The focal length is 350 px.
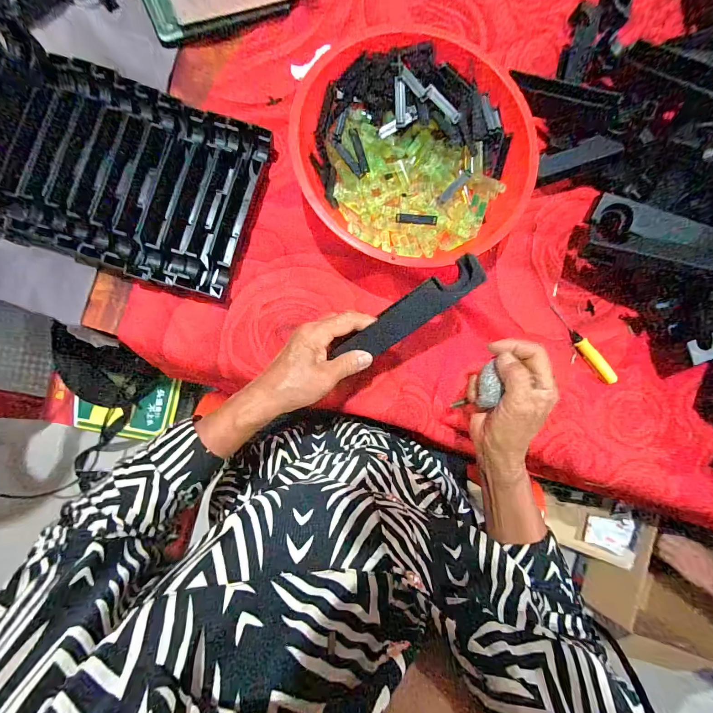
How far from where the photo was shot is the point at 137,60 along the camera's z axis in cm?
42.0

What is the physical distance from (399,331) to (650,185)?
14.04 inches

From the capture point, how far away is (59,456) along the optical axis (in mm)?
889

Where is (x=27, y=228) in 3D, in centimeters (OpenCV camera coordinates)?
(-34.0, -13.1, 35.6)

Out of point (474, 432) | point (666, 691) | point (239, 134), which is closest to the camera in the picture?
point (474, 432)

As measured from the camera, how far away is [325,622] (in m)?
0.172

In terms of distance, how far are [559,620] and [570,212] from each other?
1.485ft

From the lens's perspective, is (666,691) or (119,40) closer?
(119,40)

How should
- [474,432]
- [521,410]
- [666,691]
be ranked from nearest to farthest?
[521,410], [474,432], [666,691]

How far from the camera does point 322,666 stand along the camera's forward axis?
0.153m

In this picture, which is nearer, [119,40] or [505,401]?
[505,401]

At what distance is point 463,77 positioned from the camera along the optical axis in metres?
0.386

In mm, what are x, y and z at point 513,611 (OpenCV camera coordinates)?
(100, 164, 221)

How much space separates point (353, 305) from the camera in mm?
405

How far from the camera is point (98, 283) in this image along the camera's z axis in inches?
14.89

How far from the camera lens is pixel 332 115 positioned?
0.376 meters

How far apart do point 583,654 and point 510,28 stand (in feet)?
2.170

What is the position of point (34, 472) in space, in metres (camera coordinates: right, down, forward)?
(-0.821, 0.297, 0.863)

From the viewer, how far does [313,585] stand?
193 millimetres

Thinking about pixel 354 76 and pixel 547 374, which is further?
pixel 354 76

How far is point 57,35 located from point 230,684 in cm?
63.0

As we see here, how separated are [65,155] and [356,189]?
1.015 feet

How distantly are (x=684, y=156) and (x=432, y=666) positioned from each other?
55.8cm
